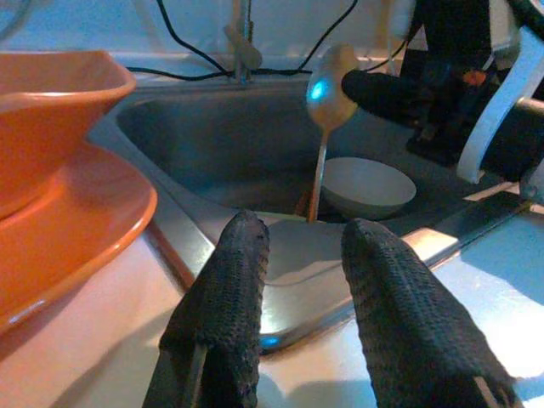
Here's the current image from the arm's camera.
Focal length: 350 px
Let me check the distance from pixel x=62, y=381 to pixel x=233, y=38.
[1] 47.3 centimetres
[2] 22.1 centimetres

[1] 47.3 centimetres

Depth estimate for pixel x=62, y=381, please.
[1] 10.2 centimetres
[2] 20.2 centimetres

[1] 10.2 centimetres

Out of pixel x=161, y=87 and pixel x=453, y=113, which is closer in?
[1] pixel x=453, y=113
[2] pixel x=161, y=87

[1] pixel x=453, y=113

